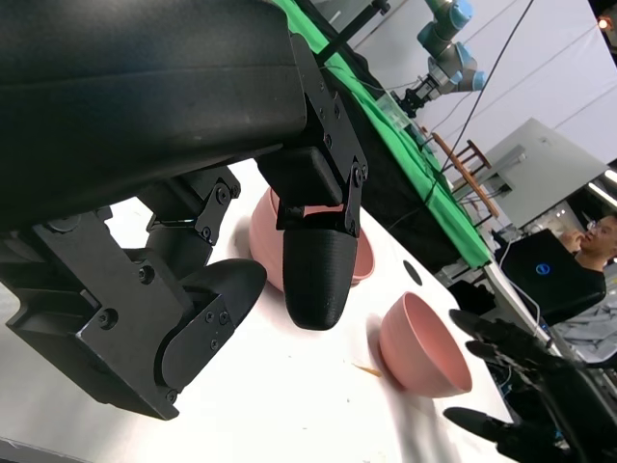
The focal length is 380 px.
- which farther the surface at column 441, row 260 or the surface at column 392, row 363: the surface at column 441, row 260
- which farther the surface at column 553, row 30 or the surface at column 402, row 316: the surface at column 553, row 30
- which farther the surface at column 332, row 399 or the surface at column 268, row 410: the surface at column 332, row 399
- lens-to-surface at column 526, row 181 distance: 155 cm
